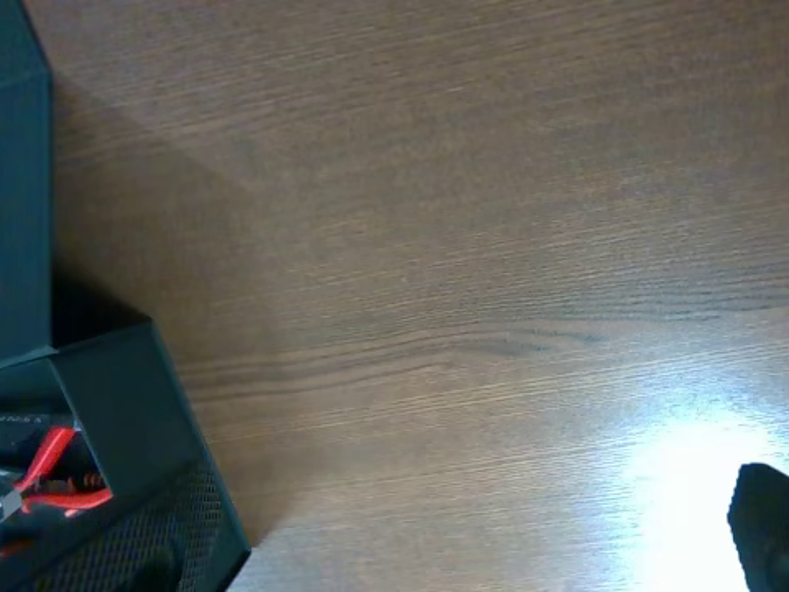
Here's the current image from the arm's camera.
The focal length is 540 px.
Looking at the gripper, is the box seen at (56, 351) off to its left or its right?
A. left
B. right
A
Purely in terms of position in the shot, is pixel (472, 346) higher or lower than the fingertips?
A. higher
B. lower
A
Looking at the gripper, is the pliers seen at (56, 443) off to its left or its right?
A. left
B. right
A
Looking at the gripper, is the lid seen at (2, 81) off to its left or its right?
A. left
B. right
A
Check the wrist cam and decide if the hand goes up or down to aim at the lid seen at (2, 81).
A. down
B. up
B
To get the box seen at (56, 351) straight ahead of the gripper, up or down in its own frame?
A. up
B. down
B
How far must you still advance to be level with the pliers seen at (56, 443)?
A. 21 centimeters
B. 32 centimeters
A
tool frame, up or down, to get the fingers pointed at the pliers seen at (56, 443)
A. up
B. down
B
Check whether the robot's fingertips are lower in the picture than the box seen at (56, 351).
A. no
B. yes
B
